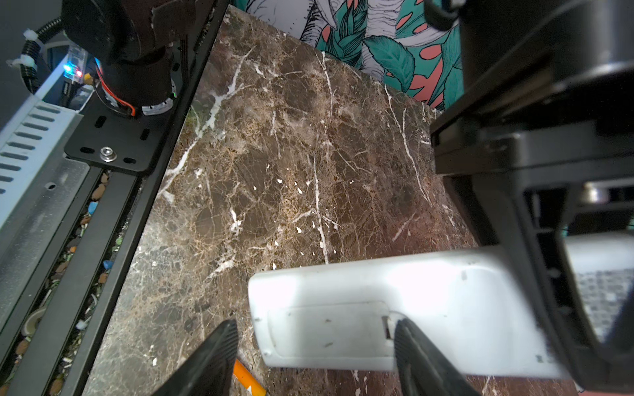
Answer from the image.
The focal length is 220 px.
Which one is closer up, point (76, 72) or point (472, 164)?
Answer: Closer: point (472, 164)
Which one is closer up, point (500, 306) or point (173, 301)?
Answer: Closer: point (500, 306)
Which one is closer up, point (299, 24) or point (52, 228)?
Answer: Closer: point (52, 228)
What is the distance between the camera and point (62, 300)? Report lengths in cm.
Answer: Estimated at 18.1 centimeters.
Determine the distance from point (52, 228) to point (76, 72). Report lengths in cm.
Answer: Roughly 16.8 centimeters in a straight line.
